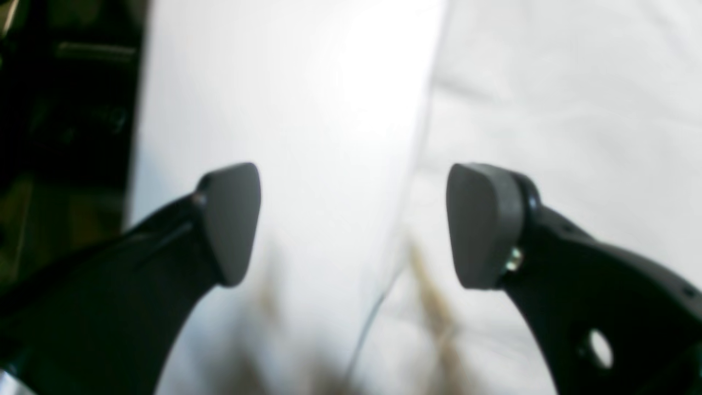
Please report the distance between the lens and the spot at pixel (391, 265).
8.0 inches
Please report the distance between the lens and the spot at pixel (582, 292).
2.4 inches
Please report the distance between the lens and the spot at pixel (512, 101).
7.4 inches
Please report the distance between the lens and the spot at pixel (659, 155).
7.1 inches
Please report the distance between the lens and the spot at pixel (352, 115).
7.9 inches
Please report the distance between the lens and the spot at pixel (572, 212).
7.4 inches
